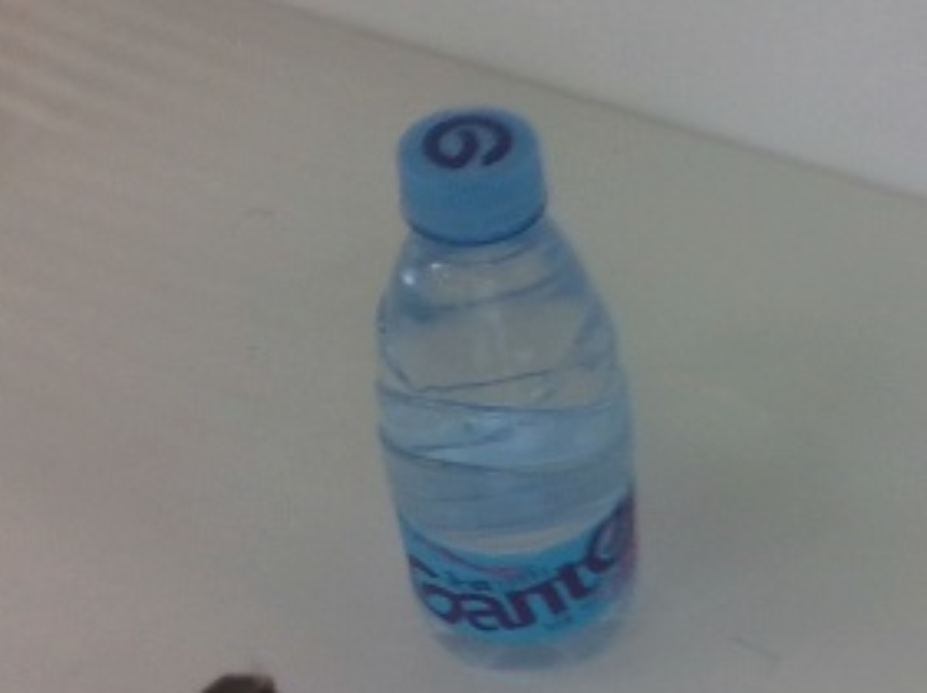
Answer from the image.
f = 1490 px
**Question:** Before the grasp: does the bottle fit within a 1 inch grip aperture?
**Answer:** no

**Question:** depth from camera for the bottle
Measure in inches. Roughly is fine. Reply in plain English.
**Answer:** Measured from the camera, the bottle is 14 inches away.

